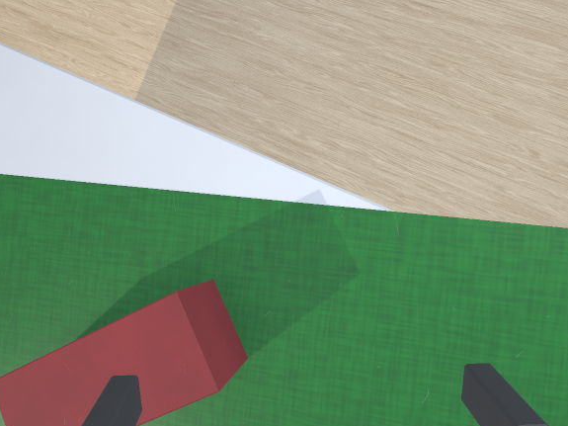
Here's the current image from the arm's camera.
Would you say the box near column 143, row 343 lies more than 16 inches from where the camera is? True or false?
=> false
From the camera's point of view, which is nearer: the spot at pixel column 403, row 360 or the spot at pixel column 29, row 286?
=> the spot at pixel column 403, row 360
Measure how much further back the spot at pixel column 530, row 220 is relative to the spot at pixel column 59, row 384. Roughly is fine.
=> 24 inches
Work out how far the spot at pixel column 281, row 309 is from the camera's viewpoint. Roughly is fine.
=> 10 inches
